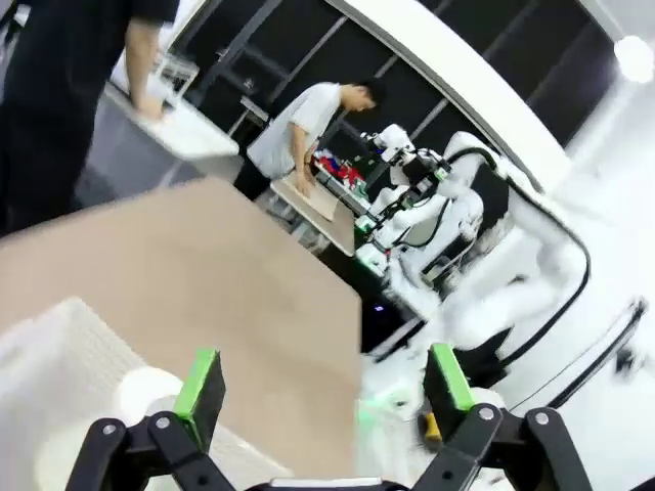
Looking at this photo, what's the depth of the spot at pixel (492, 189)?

5.00 m

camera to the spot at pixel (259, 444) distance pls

0.43 m

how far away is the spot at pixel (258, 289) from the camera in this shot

0.75 m

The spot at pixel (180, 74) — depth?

3.39 m

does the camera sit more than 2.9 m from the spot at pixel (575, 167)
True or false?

True

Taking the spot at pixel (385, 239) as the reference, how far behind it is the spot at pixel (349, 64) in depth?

2.32 m

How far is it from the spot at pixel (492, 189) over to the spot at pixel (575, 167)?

1.30 m

